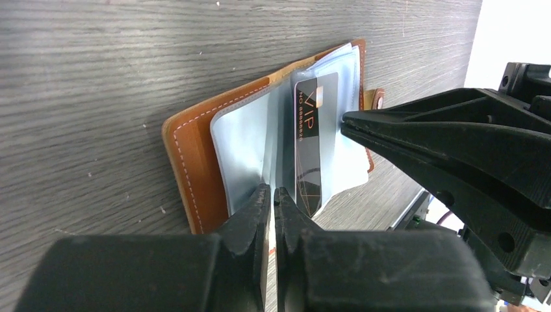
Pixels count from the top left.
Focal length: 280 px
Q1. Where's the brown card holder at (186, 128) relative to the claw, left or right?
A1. Confirmed: left.

